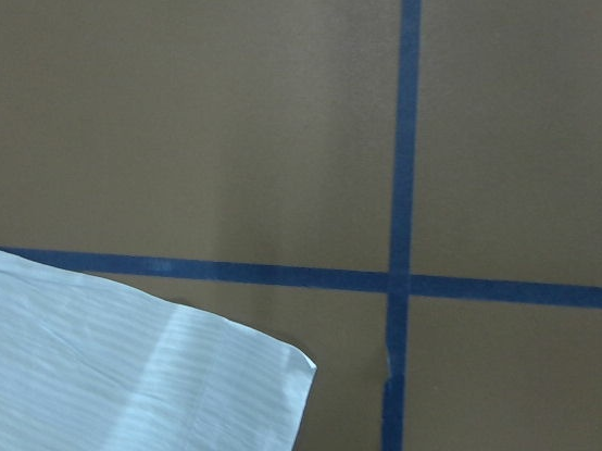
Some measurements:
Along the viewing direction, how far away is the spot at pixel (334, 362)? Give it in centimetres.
about 24.5cm
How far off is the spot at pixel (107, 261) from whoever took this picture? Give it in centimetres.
about 26.6cm
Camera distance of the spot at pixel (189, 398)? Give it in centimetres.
about 25.1cm
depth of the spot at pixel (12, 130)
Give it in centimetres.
about 28.2cm
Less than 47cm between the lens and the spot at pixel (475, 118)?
yep
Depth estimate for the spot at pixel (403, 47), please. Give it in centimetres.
about 25.9cm
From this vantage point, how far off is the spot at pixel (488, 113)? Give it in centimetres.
about 25.0cm
